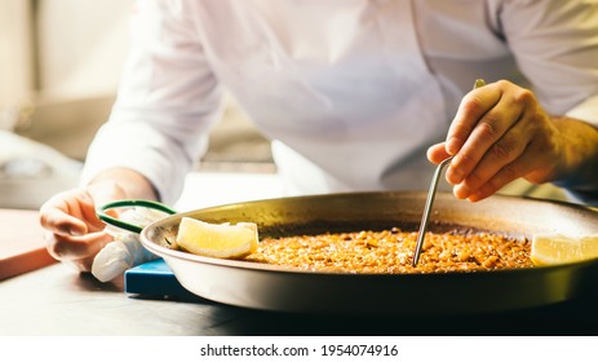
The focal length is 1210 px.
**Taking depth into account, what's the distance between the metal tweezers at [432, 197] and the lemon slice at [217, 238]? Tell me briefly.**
20.7 cm

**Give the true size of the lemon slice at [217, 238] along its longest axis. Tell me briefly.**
close to 7.6 cm

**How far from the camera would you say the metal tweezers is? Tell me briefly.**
Somewhere near 114.7 cm.

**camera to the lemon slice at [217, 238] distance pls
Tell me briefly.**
About 113.5 cm from the camera.

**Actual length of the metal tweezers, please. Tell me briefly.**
Around 18.7 cm long.

